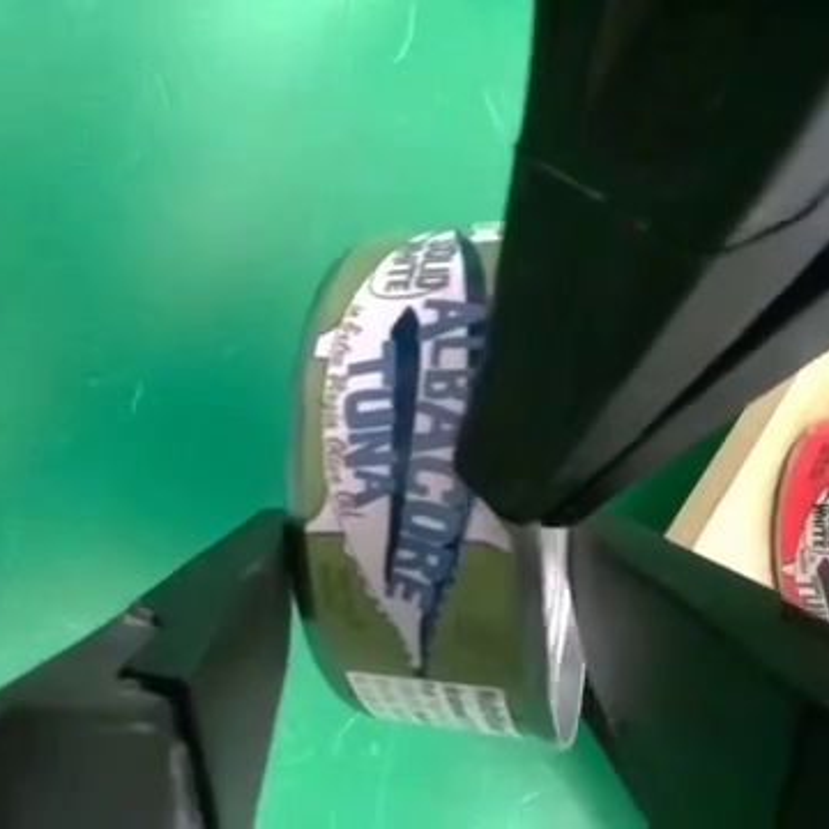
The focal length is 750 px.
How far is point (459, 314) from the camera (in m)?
0.093
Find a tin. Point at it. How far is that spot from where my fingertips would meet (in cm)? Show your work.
Where the fingertips would meet: at (429, 542), depth ≈ 10.9 cm
Tin: at (431, 586), depth ≈ 9.0 cm
Forward = object depth − fingertip depth = 9.0 − 10.9 = -1.9 cm
Right of the fingertips ≈ -0.2 cm
Down from the fingertips ≈ 0.2 cm
Distance = √(forward² + right² + down²) = √((-1.9)² + (-0.2)² + 0.2²) = 1.9 cm
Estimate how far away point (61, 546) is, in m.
0.154
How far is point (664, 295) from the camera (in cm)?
6.1
